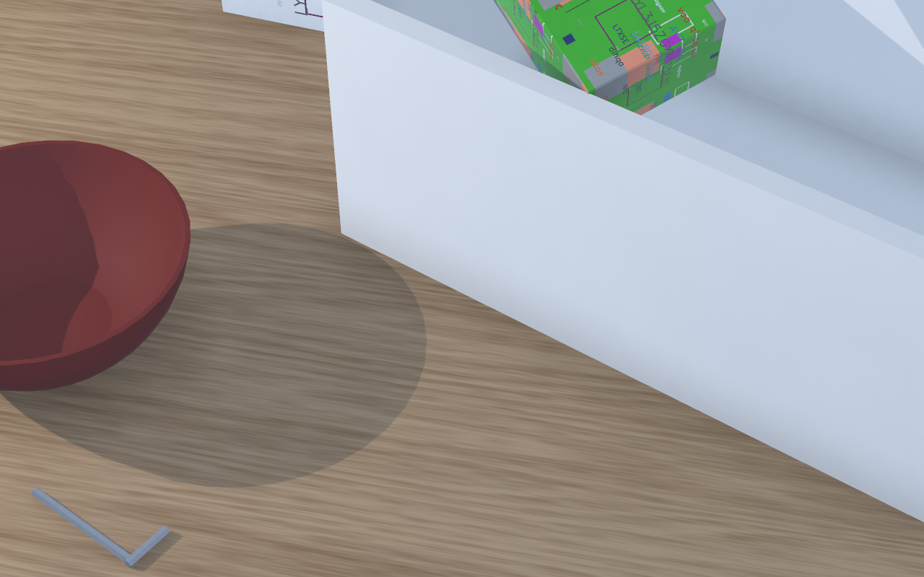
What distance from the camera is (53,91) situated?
3.863 feet

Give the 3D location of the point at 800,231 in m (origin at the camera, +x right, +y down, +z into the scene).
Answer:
(0.157, -0.026, 0.855)

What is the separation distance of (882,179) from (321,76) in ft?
1.181

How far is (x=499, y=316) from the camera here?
1033mm

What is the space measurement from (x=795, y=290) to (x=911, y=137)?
268mm

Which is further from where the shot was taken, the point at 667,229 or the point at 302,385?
the point at 302,385

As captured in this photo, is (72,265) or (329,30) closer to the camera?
(329,30)

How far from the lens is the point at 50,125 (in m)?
1.154

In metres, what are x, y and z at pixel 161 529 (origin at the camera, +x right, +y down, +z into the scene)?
(-0.152, 0.121, 0.926)

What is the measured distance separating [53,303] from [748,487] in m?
0.402

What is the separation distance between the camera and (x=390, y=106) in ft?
3.217

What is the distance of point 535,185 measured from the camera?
94.8 centimetres

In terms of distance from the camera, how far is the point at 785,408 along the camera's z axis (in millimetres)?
938

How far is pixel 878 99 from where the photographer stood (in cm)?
110.4

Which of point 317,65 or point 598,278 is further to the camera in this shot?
point 317,65

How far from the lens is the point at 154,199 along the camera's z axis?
3.386 ft

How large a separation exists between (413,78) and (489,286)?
136mm
